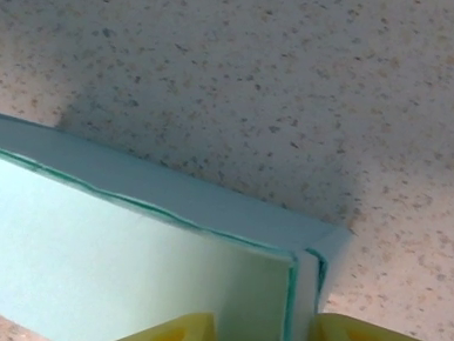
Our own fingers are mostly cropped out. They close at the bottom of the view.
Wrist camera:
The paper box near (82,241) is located 2 in from the end effector's fingertips.
